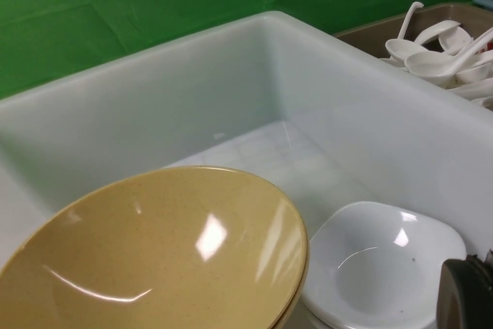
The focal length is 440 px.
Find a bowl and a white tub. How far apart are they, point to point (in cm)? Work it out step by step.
Bowl: pixel (160, 268), depth ≈ 40.2 cm
White tub: pixel (253, 96), depth ≈ 61.7 cm
Difference in the image plane ≈ 20.6 cm
Depth difference = 61.7 − 40.2 = 21.5 cm
Total distance = √(difference in the image plane² + depth difference²) = √(20.6² + 21.5²) = 29.8 cm
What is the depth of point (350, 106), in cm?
47.0
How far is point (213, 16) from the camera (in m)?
0.579
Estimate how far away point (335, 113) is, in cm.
50.5
